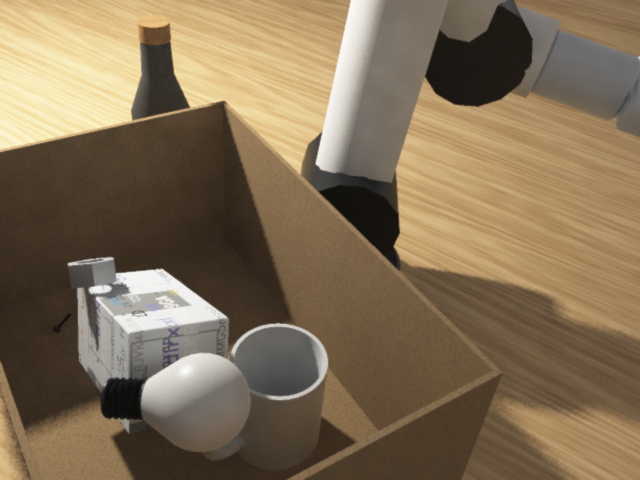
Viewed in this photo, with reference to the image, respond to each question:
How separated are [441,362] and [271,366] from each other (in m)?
0.162

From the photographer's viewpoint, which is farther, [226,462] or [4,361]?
[4,361]

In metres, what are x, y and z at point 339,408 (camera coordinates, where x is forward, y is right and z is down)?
(0.580, 0.017, 0.146)

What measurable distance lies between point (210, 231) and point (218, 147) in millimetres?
105

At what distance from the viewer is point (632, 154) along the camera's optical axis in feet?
3.160

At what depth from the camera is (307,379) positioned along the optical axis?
1.813 feet

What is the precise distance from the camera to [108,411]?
0.409 meters

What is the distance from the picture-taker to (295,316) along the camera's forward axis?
0.644 meters

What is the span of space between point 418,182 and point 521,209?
0.133 meters

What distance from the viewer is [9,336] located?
614 millimetres

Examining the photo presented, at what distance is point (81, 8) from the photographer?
1221 millimetres

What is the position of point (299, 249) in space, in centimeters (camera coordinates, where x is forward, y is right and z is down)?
(59.1, -1.8, 0.8)

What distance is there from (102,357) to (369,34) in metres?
0.310

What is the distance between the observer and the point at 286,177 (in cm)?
57.1

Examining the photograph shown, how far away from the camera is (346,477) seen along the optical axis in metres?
0.371

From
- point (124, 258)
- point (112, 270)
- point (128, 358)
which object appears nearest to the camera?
point (128, 358)

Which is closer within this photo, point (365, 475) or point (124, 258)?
point (365, 475)
